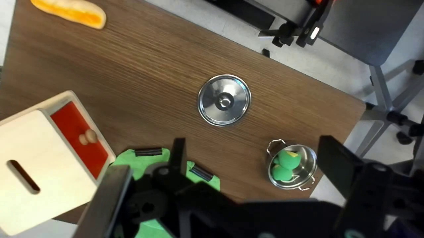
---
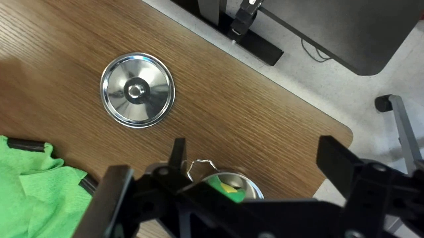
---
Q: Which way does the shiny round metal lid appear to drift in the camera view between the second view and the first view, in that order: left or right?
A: Right.
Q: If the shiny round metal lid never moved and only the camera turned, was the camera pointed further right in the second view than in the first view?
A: Yes.
